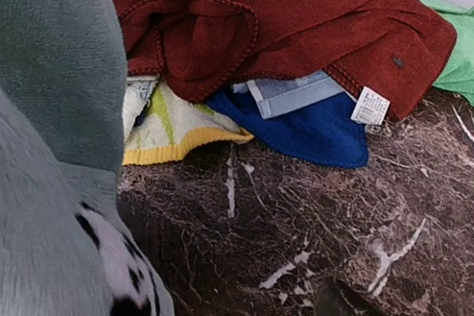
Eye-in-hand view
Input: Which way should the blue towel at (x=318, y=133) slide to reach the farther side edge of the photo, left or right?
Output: left
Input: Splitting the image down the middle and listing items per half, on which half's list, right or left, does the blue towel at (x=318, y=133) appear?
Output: right
